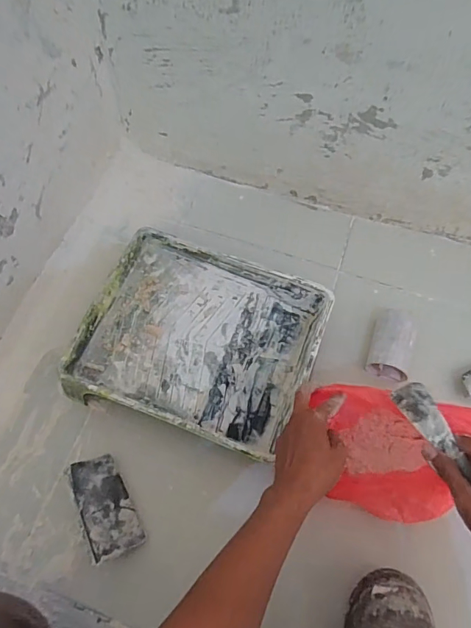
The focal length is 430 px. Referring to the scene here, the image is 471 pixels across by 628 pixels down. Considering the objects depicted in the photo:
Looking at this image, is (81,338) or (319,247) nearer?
(81,338)

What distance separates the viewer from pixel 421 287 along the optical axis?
2.530ft

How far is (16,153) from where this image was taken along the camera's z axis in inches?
24.27

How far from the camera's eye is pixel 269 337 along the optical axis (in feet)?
2.35

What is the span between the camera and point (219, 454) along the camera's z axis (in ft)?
2.08

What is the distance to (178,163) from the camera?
858 millimetres

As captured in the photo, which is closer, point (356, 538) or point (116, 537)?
point (116, 537)

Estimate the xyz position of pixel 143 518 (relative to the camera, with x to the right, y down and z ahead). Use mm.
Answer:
(-130, 287, 609)

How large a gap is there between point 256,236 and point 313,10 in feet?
1.17

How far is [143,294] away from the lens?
70.2 cm

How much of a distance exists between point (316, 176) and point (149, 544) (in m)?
0.66

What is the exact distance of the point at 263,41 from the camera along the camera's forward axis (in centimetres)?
61.2

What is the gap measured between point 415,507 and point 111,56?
824 millimetres

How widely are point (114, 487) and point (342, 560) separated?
0.38 metres

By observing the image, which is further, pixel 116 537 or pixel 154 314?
pixel 154 314

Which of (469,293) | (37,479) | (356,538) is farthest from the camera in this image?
(469,293)

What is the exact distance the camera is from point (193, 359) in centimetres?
67.0

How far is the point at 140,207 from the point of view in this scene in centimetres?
81.8

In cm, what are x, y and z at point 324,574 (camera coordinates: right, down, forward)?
(14.3, 41.6, 69.1)

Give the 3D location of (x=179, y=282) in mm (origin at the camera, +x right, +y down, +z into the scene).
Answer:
(-93, -52, 716)

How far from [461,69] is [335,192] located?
11.12 inches

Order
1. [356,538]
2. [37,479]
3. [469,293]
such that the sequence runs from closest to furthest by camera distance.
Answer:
[37,479], [356,538], [469,293]

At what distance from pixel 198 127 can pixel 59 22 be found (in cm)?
26.0
